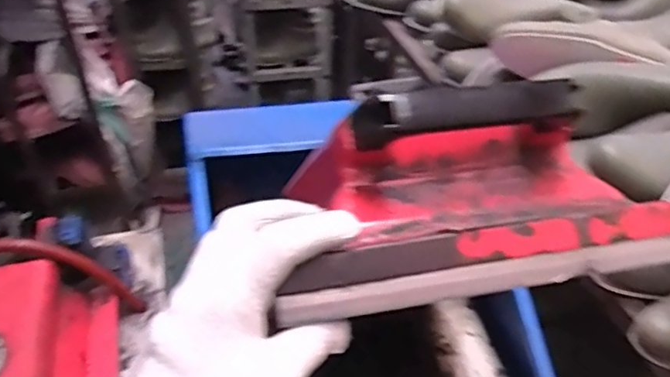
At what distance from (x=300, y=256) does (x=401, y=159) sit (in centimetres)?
12.5

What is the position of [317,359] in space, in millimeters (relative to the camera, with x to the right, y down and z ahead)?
(-10, 96, 318)

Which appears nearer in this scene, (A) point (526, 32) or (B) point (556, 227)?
(B) point (556, 227)

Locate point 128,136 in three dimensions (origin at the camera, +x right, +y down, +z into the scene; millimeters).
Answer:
(-607, -146, 1754)

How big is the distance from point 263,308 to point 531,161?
22.6cm

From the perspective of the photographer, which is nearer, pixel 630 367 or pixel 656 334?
pixel 656 334

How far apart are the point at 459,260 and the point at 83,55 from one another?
60.94 inches

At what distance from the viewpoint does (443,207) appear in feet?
1.26

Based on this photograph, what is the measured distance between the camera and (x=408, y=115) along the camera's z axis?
36.4 centimetres

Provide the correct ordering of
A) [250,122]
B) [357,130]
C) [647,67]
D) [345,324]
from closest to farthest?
[345,324]
[357,130]
[647,67]
[250,122]

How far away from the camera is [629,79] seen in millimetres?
753

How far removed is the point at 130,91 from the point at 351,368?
124.4 centimetres

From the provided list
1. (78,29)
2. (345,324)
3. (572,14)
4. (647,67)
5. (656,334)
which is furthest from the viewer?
(78,29)

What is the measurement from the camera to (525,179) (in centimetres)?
40.8

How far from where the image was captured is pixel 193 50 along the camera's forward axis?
1867 millimetres

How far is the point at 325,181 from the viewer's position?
1.334 ft

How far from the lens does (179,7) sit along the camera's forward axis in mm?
1845

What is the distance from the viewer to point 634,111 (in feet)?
2.53

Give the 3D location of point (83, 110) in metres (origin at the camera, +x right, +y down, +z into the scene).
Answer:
(-0.710, -0.215, 1.693)

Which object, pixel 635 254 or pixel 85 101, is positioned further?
pixel 85 101

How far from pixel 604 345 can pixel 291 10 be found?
1304mm

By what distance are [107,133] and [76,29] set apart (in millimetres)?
286

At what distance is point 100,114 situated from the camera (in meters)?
1.68
